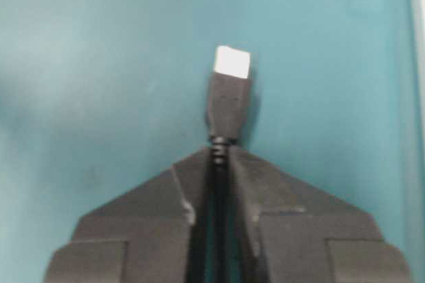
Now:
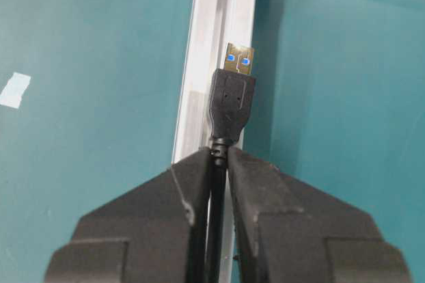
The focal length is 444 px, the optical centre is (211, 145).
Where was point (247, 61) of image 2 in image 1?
moved
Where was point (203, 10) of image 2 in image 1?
out of view
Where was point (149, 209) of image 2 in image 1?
on the gripper
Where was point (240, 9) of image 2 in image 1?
out of view
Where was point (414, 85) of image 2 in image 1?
out of view
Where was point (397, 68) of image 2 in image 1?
out of view
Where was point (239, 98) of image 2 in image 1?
moved
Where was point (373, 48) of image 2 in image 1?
out of view
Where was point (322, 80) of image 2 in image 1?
out of view
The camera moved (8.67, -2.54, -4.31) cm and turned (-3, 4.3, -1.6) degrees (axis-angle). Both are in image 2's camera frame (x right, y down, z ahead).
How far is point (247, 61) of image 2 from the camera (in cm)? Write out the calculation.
Match in image 1: it moved, so can't triangulate
Depth by eye ≈ 16.8 cm
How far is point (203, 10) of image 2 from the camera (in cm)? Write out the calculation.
Match in image 1: out of view, so can't triangulate
Depth by eye ≈ 21.3 cm
